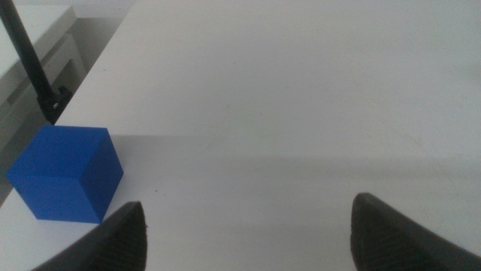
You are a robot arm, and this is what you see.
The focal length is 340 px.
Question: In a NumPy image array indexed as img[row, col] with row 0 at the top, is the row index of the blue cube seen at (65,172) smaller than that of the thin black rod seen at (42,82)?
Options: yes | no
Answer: no

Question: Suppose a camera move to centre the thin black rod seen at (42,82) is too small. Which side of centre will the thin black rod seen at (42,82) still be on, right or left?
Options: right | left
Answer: left

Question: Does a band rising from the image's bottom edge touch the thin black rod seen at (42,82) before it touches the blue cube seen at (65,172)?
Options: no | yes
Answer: no

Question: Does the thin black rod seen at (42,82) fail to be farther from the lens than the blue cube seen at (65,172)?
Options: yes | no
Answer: no

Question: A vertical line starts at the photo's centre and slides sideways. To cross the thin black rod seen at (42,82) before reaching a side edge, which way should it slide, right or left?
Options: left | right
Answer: left

